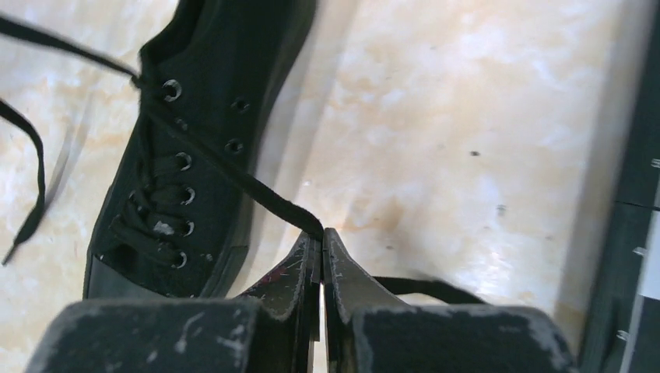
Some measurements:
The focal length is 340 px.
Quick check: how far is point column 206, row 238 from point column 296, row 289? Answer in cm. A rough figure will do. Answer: 10 centimetres.
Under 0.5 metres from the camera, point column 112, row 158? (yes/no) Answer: Yes.
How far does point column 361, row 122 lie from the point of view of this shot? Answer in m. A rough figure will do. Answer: 0.19 metres.
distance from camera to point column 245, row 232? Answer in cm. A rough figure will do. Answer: 20 centimetres.
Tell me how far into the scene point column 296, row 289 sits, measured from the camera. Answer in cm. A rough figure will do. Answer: 8 centimetres.
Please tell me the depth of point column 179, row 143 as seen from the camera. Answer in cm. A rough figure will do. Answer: 16 centimetres.
